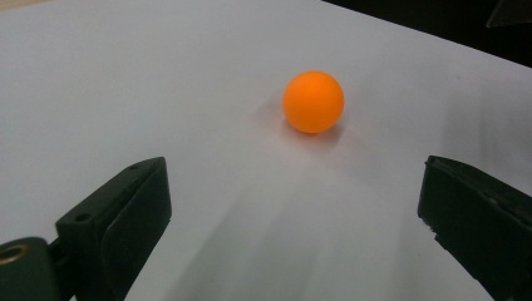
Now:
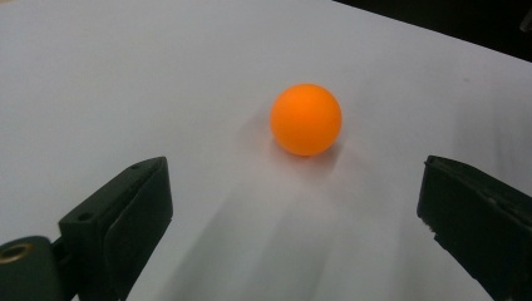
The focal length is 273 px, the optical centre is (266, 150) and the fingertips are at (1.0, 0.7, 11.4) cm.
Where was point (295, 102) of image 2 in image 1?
[305, 85]
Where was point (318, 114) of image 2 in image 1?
[324, 97]
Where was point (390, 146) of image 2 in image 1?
[387, 130]
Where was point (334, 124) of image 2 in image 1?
[338, 105]
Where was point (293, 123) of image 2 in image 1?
[303, 103]
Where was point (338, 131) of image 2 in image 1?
[341, 111]
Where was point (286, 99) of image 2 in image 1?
[297, 84]
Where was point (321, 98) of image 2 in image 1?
[327, 83]
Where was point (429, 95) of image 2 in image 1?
[423, 90]
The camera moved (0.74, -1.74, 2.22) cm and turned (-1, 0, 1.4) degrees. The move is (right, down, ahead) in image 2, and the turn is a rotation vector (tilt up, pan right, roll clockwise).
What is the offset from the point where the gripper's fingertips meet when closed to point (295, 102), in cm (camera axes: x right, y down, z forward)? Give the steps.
Match in image 1: (305, 85)
Lens distortion: small
Corrected for the turn = (305, 85) rotated by (1, 0, -1.4) degrees = (304, 79)
Disparity in y = 79 - 102 = -23 px
Pixels from centre = 79 - 150 = -71 px
Depth = (focal length × move down - pixels from centre × move ahead) / disparity = (273 × (-1.74) - (-71) × 2.22) / (-23) = (-475.02 - (-157.62)) / (-23) = -317.4 / (-23) = 13.8 cm
Right of the camera = (x - centre x) × depth / focal length = (295 - 266) × 13.8 / 273 = 1.5 cm
Down from the camera = (y - centre y) × depth / focal length = (102 - 150) × 13.8 / 273 = -2.4 cm
Offset = (right, down, depth) - fingertips = (1.5, -2.4, 13.8) - (1.0, 0.7, 11.4) = (0.5, -3.1, 2.4) cm
Between the fingers? no
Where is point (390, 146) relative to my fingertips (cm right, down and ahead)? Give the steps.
Match in image 1: (387, 130)
Lens distortion: small
Corrected for the turn = (387, 130) rotated by (1, 0, -1.4) degrees = (387, 122)
Disparity in y = 122 - 146 = -24 px
Pixels from centre = 122 - 150 = -28 px
Depth = (focal length × move down - pixels from centre × move ahead) / disparity = (273 × (-1.74) - (-28) × 2.22) / (-24) = (-475.02 - (-62.16)) / (-24) = -412.86 / (-24) = 17.2 cm
Right of the camera = (x - centre x) × depth / focal length = (390 - 266) × 17.2 / 273 = 7.8 cm
Down from the camera = (y - centre y) × depth / focal length = (146 - 150) × 17.2 / 273 = -0.3 cm
Offset = (right, down, depth) - fingertips = (7.8, -0.3, 17.2) - (1.0, 0.7, 11.4) = (6.8, -1.0, 5.8) cm
Between the fingers? no
